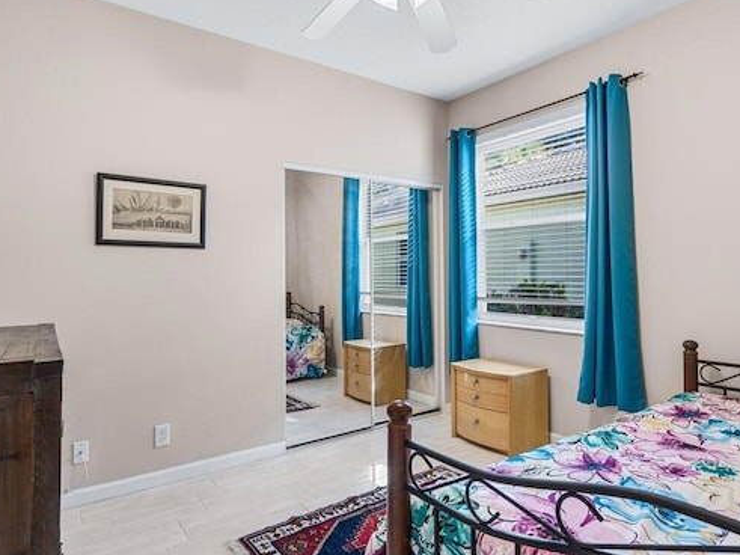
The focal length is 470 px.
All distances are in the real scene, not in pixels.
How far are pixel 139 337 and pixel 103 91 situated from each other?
1380mm

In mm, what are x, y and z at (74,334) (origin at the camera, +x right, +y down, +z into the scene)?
(-1566, 300, 2605)

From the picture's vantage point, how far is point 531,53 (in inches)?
127

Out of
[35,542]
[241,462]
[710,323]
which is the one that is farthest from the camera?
[241,462]

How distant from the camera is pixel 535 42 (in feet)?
10.1

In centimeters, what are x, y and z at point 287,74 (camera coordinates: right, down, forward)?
(-57, -141, 331)

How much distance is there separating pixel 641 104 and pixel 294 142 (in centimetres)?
225

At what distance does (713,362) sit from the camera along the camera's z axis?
8.08 ft

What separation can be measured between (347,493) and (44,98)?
2640 millimetres

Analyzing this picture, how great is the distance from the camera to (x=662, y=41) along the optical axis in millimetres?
2706

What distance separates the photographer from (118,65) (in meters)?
2.73

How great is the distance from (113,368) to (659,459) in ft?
8.83

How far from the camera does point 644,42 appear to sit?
2.79 m

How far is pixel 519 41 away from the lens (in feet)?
9.99

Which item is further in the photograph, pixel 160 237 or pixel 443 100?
pixel 443 100

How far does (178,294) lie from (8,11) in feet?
5.38

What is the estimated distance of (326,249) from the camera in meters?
3.68

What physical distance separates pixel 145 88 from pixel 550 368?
3.18 m

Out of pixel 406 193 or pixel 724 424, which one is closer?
pixel 724 424

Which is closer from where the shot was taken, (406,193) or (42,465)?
(42,465)

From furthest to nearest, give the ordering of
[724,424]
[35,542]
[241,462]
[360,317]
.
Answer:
[360,317] > [241,462] > [724,424] > [35,542]

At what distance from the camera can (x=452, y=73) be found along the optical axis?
3.58 m

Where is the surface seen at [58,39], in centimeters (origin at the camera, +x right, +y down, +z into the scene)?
(-163, -125, 258)
